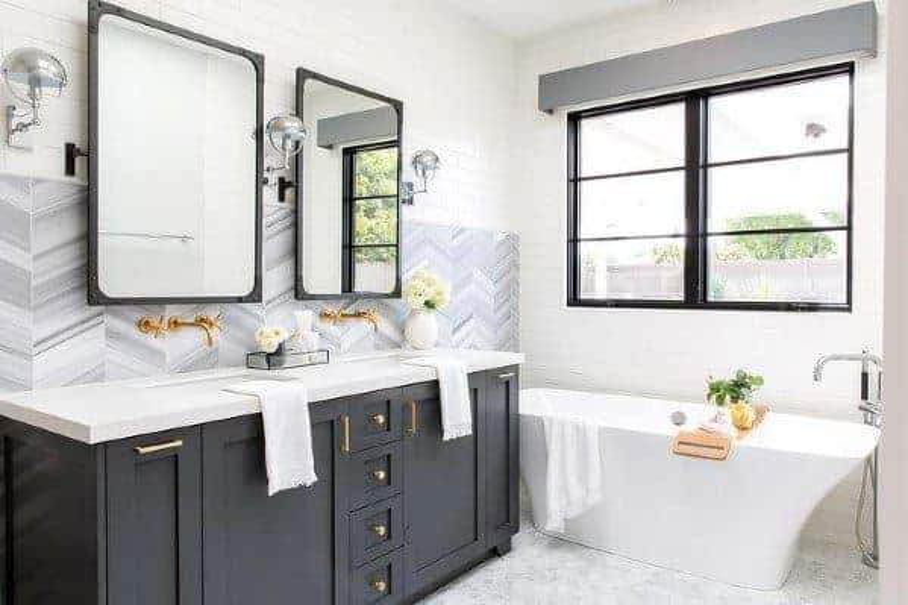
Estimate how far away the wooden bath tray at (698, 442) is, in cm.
287.5
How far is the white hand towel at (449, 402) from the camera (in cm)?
281.2
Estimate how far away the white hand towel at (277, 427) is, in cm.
209.4
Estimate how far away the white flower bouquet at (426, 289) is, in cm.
338.5
